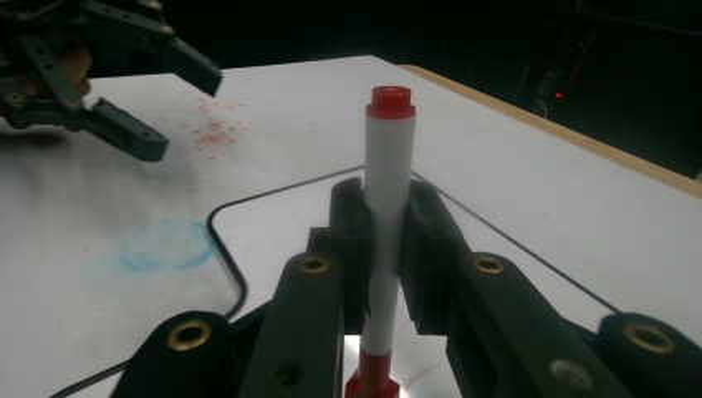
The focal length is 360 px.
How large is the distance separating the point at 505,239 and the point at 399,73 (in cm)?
36.7

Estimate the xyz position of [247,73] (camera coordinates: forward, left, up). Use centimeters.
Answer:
(46.0, 13.2, 16.0)

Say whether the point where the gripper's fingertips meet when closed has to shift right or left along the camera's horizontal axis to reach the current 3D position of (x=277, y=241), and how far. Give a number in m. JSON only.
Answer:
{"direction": "left", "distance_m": 0.052}

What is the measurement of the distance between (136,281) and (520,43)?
5.366 feet

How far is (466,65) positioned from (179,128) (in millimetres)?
1332

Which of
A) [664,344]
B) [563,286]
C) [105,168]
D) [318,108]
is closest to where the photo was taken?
[664,344]

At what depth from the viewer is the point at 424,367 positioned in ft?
0.512

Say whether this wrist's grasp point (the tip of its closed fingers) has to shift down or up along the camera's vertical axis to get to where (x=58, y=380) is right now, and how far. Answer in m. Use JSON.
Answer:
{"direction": "down", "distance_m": 0.064}

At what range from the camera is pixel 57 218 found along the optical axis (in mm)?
211

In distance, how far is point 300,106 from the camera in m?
0.387

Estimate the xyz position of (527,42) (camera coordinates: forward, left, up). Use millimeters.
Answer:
(1457, -721, 637)

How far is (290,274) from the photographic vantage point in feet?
0.219

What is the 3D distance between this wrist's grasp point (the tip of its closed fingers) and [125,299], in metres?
0.137

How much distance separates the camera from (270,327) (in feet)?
0.177

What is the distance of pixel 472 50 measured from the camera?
4.508 feet

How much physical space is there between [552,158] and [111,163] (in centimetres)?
38.3

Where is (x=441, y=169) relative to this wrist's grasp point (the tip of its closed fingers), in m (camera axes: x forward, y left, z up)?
(0.194, -0.068, 0.031)

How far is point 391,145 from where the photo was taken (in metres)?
0.083

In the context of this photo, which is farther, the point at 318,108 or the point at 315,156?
the point at 318,108

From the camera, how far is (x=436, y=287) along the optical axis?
76 mm

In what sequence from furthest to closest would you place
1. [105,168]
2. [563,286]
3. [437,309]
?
[105,168]
[563,286]
[437,309]

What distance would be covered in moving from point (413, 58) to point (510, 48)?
0.404 m

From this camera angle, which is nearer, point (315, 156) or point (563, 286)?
point (563, 286)

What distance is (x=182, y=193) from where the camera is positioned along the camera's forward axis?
0.244 metres

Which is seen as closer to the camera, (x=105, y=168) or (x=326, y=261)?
(x=326, y=261)

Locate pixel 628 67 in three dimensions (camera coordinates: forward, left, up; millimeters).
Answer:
(1450, -1129, 534)

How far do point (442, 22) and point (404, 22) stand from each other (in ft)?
0.627
